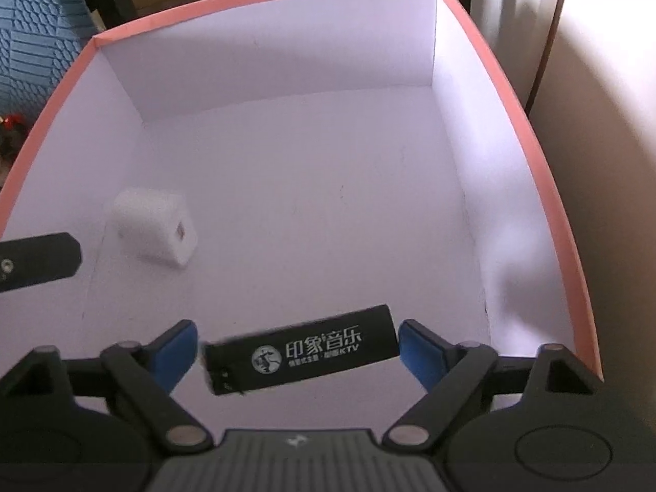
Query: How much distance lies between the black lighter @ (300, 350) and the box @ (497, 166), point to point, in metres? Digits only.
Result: 0.148
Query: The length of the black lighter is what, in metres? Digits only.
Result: 0.065
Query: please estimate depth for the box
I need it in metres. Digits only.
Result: 0.185
